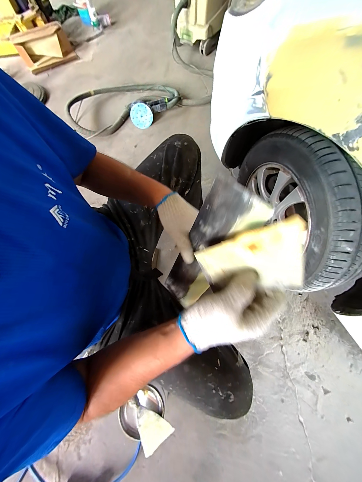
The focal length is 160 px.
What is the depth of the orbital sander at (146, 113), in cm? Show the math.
Edges: (130, 109), (165, 109)
Actual span ~ 24.7 cm
Apparent span = 165 - 130 = 35 px
Depth = focal length * actual span / apparent span = 160 * 24.7 / 35 = 112.9 cm
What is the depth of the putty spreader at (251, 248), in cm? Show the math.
Edges: (198, 263), (306, 226)
Actual span ~ 14.9 cm
Apparent span = sqrt((306 - 198)**2 + (263 - 226)**2) = 114 px
Depth = focal length * actual span / apparent span = 160 * 14.9 / 114 = 20.9 cm
